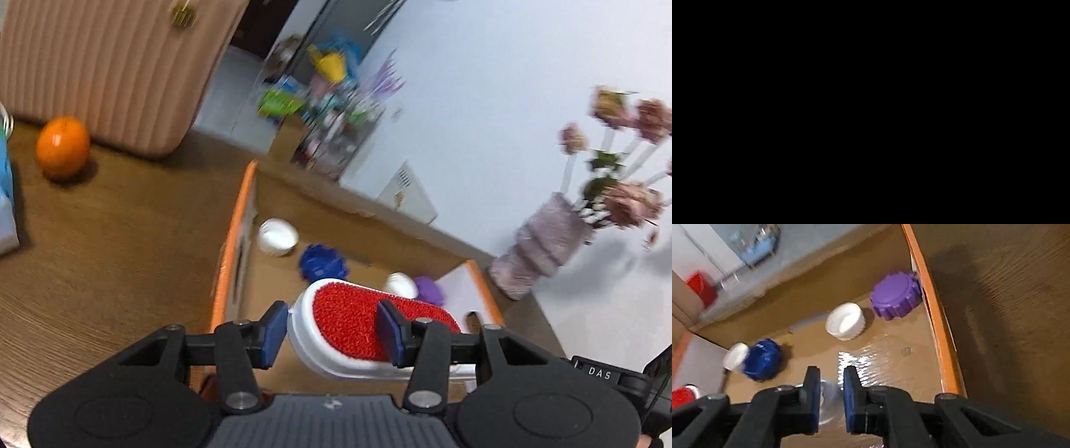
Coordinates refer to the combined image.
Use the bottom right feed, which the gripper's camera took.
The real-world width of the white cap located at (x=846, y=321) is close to 0.04 m.
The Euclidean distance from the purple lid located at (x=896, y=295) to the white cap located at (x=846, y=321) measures 0.06 m.
